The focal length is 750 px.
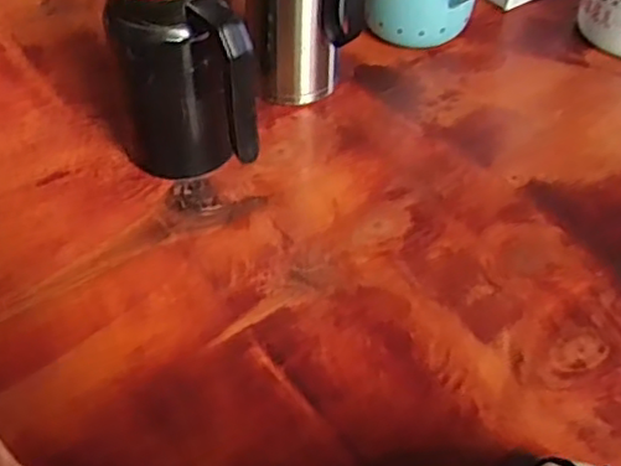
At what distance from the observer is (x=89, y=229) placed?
0.442 metres

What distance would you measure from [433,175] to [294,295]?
0.132 m

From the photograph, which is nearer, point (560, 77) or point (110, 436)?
point (110, 436)

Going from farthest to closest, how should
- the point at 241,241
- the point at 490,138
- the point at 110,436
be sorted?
the point at 490,138
the point at 241,241
the point at 110,436

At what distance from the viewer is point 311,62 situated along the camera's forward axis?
518 millimetres

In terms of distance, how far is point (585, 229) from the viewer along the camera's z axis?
45.5cm

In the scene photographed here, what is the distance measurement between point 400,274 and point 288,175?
104mm

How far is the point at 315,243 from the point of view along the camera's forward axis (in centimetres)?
44.3

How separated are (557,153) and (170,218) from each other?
0.858ft

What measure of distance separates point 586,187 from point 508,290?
10.1cm

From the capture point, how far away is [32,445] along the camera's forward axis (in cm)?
34.9

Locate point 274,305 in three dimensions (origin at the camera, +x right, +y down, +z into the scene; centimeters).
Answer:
(-2.0, 4.0, 41.0)

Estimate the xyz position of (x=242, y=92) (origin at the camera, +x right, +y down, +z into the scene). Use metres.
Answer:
(-0.038, -0.076, 0.405)

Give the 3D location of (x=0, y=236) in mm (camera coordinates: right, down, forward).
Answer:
(-189, 2, 439)

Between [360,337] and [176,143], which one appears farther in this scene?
[176,143]

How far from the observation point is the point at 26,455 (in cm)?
34.5

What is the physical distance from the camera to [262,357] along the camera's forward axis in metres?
0.387

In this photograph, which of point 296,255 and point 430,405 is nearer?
point 430,405

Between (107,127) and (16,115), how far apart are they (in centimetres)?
6.7

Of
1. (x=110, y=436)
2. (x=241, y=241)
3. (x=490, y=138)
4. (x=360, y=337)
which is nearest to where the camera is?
(x=110, y=436)

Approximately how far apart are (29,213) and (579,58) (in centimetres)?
41.0

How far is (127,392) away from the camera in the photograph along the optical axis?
371 millimetres

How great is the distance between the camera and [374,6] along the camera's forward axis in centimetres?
56.2
